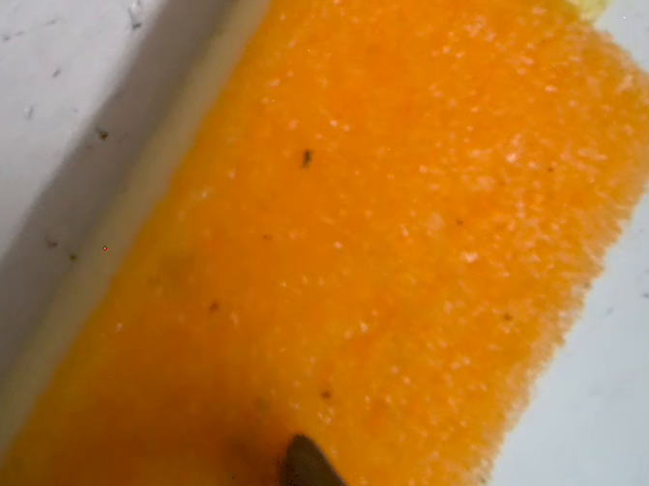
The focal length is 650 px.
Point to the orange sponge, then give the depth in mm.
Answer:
[344,183], 98 mm

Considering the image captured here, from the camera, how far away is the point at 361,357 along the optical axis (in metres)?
0.11

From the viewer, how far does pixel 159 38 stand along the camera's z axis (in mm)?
97

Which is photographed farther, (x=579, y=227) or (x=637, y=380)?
(x=637, y=380)

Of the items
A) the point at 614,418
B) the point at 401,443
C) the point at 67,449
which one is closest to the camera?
the point at 67,449

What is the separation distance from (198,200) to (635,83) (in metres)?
0.07

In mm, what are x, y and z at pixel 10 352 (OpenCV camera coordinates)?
(-49, 17, 99)

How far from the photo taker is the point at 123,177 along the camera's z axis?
100 mm

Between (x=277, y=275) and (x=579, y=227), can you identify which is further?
(x=579, y=227)

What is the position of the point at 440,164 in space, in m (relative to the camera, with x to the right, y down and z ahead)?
(0.016, -0.011, 0.106)

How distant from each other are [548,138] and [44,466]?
0.09m

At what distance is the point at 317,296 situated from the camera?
10.1 cm

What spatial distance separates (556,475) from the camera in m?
0.16

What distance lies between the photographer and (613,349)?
161mm

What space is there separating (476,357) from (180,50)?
6.3cm

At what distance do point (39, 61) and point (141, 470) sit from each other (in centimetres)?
5.6

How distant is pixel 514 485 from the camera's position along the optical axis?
0.16 meters

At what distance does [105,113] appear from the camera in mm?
96
